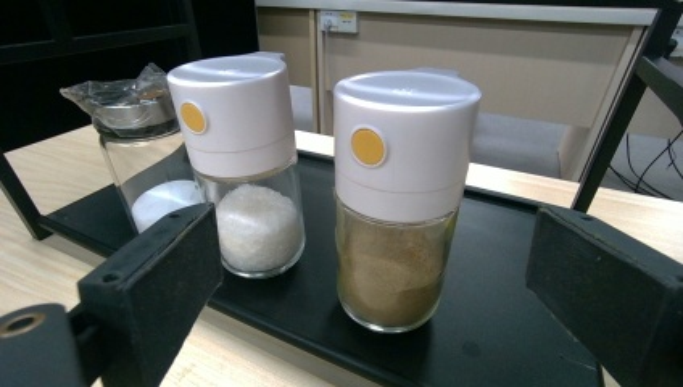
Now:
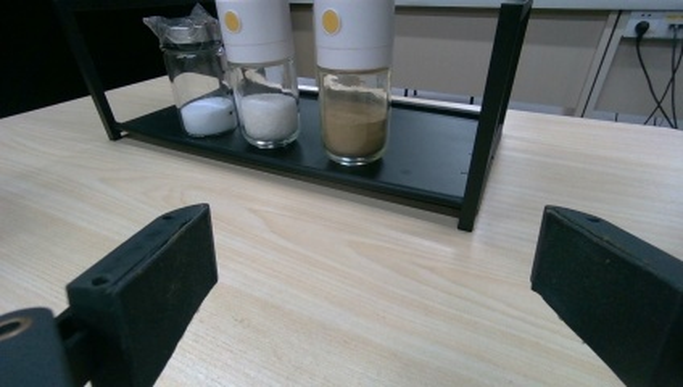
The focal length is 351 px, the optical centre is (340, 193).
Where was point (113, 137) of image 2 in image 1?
[37, 237]
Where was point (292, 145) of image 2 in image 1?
[291, 272]
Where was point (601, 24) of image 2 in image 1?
[623, 40]
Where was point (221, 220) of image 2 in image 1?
out of view
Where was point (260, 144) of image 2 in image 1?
[243, 276]
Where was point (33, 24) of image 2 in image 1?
out of view
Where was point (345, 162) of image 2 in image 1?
[376, 329]
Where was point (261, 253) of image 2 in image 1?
out of view
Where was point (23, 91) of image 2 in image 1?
out of view
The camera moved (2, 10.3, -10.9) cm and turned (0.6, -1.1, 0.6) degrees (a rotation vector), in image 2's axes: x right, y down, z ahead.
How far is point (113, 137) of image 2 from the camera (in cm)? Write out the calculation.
Match in image 1: (37, 237)
Lens distortion: small
With the camera's turn undone = (37, 237) rotated by (-0.6, 1.1, -0.6) degrees = (49, 243)
Parallax in y = 243 - 137 = 106 px
Pixels from centre = 243 - 193 = 50 px
Depth = (focal length × move down - pixels from centre × move ahead) / parallax = (351 × 10.3 - 50 × (-10.9)) / 106 = (3615.3 - (-545)) / 106 = 4160.3 / 106 = 39.2 cm
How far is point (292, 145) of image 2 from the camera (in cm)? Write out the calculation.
Match in image 1: (291, 272)
Lens distortion: small
With the camera's turn undone = (291, 272) rotated by (-0.6, 1.1, -0.6) degrees = (299, 276)
Parallax in y = 276 - 145 = 131 px
Pixels from centre = 276 - 193 = 83 px
Depth = (focal length × move down - pixels from centre × move ahead) / parallax = (351 × 10.3 - 83 × (-10.9)) / 131 = (3615.3 - (-904.7)) / 131 = 4520 / 131 = 34.5 cm
